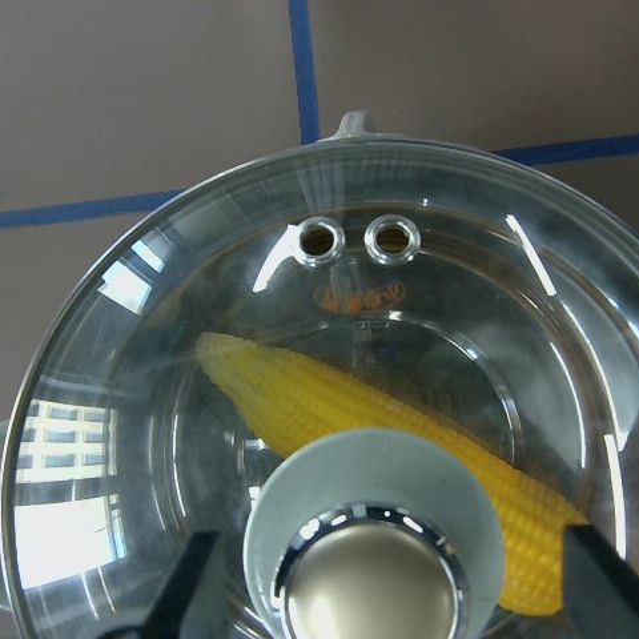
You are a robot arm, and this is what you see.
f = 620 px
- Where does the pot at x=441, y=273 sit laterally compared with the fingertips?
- 0.029 metres to the right or so.
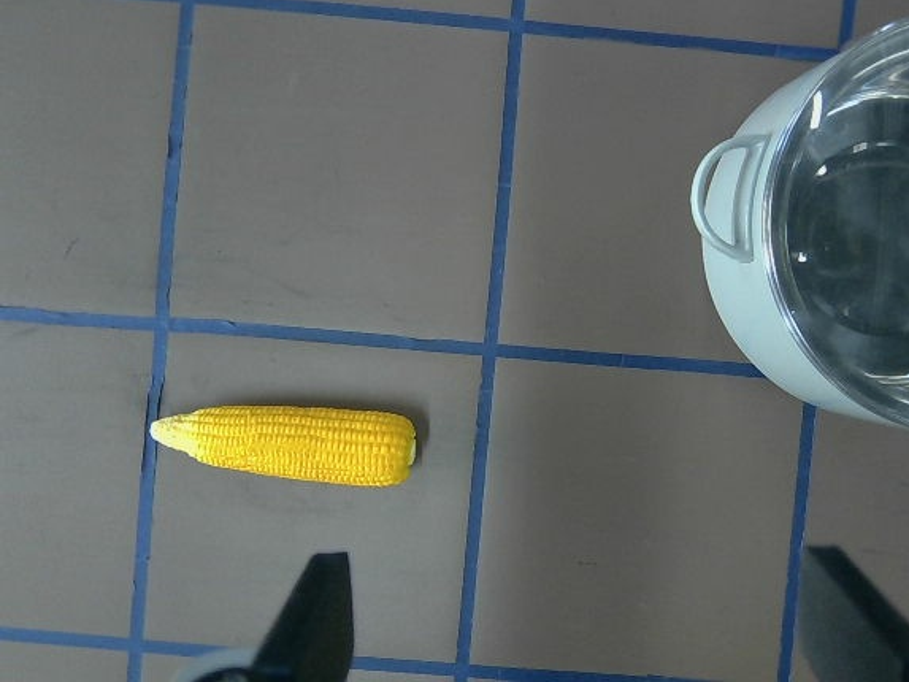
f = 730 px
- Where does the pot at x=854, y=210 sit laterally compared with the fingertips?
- 0.221 metres to the right or so.
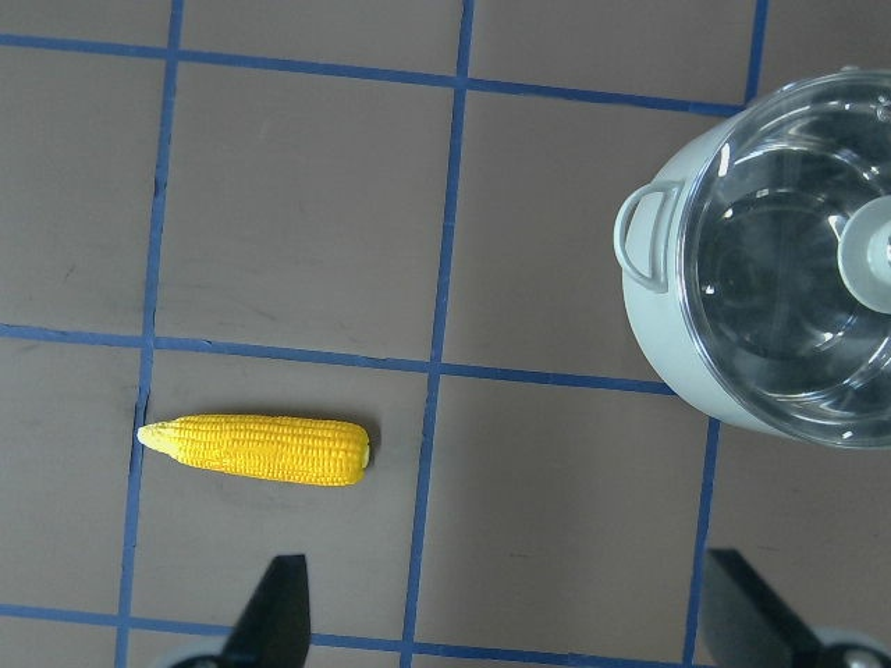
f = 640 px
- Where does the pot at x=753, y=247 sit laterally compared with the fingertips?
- 0.221 metres to the right or so.
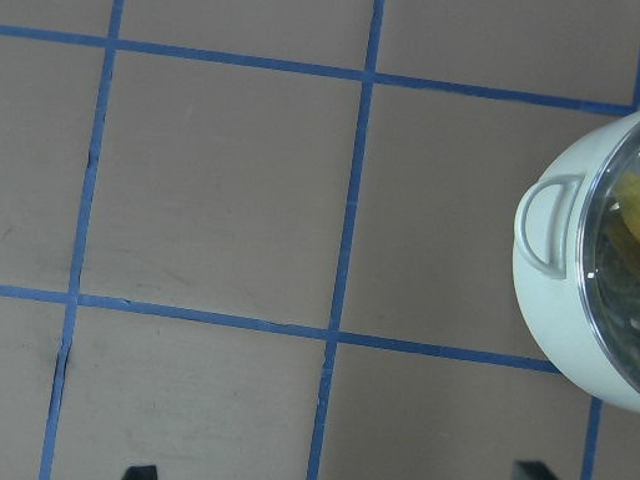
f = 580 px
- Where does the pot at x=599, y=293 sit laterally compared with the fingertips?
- 0.199 metres to the right or so.
